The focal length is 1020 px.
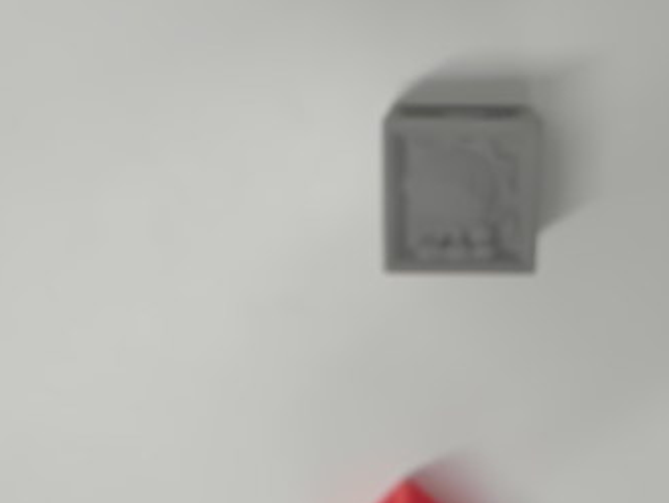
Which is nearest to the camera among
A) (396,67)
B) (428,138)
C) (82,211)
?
(428,138)

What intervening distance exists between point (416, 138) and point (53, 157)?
0.501 feet

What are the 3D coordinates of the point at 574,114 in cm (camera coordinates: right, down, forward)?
(9.2, -5.3, 39.1)

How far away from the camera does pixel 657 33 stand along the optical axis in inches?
15.01

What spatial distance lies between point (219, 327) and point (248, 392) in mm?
30

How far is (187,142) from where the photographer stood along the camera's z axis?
41.3cm

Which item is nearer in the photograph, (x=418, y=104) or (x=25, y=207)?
(x=418, y=104)

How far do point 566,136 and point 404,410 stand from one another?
13.0cm

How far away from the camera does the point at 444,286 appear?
0.412m

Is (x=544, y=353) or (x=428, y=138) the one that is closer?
(x=428, y=138)

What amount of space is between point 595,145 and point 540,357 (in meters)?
0.089

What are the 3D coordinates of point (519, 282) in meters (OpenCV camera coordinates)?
(0.074, 0.012, 0.408)

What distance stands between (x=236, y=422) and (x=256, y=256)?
0.073 m

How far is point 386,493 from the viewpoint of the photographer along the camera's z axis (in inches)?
17.11

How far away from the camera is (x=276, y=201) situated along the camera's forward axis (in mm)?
414

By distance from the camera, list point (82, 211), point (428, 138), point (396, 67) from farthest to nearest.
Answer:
point (82, 211) → point (396, 67) → point (428, 138)

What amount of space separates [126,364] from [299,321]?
0.075 metres

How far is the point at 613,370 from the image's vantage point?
0.411m

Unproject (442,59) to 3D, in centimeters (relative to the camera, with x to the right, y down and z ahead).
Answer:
(4.1, -7.2, 39.4)

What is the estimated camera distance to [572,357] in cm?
41.2

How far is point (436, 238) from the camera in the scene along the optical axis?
35.8 cm

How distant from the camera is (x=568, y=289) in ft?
1.333

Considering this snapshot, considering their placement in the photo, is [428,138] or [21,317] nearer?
[428,138]
